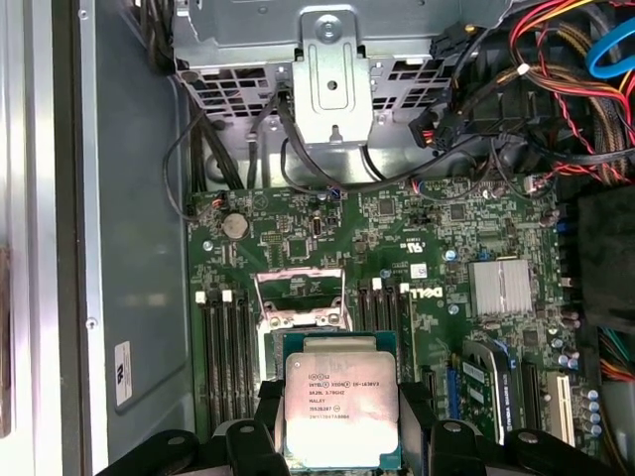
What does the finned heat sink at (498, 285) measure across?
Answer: 4.7cm
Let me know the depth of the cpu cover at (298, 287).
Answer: 31.6cm
